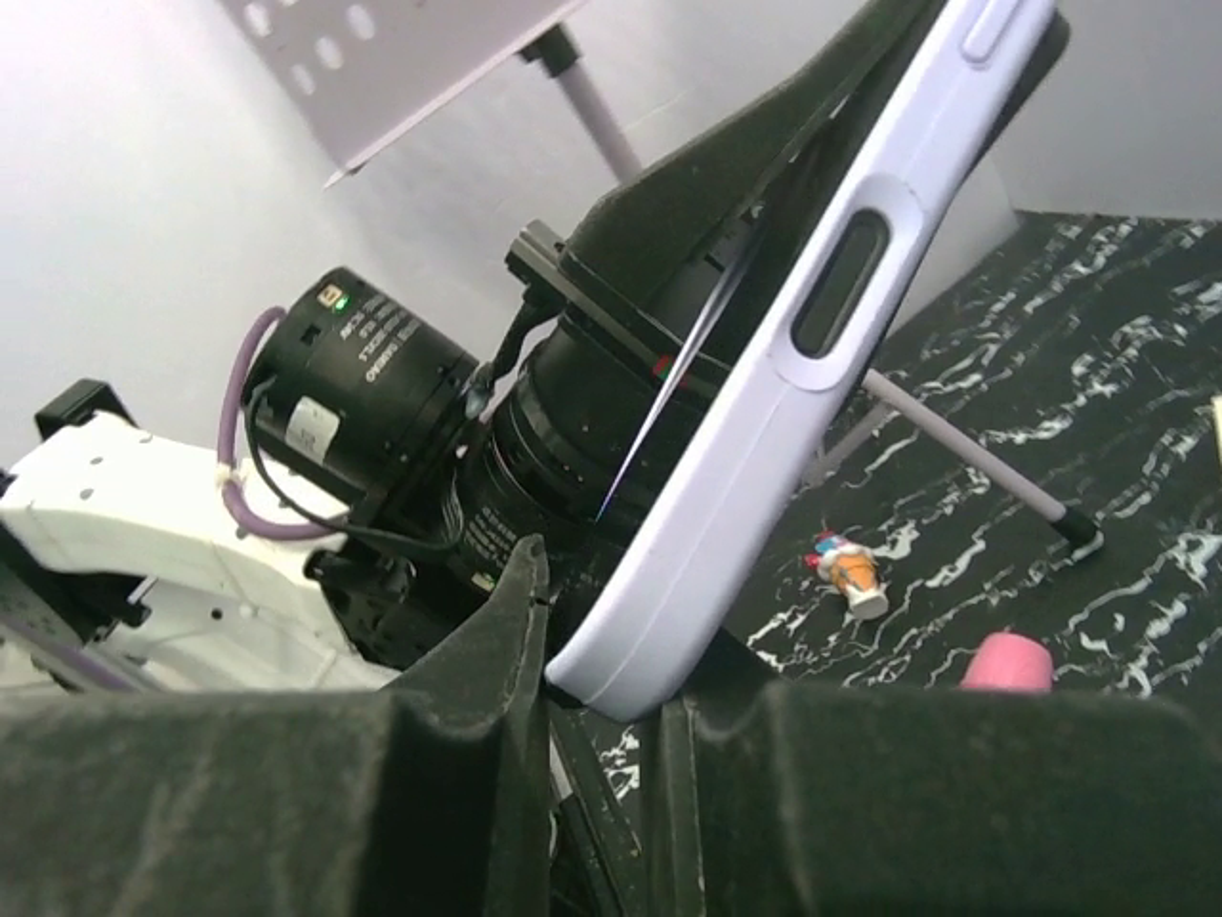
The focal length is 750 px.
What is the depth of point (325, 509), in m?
0.273
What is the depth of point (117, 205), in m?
0.587
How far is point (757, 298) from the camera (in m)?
0.146
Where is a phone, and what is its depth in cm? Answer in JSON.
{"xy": [642, 639], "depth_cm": 7.6}
